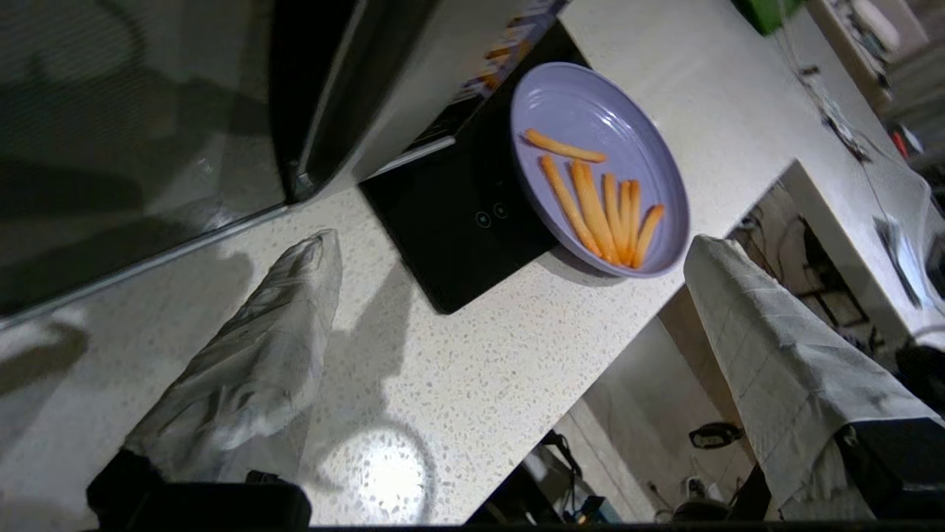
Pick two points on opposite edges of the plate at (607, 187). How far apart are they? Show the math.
True span ≈ 19.1 cm
Endpoints: (534, 69), (660, 274)
Span in the image = √((660 − 534)² + (274 − 69)²) = 241 px
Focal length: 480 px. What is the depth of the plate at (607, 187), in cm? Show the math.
Distance = focal length × true span ÷ span in the image = 480 × 19.1 ÷ 241 = 38.0 cm
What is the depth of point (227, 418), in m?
0.071
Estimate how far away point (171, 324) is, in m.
0.214
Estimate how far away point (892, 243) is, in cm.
74.3
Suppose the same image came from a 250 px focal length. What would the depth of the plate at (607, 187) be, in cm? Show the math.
Distance = focal length × true span ÷ span in the image = 250 × 19.1 ÷ 241 = 19.8 cm
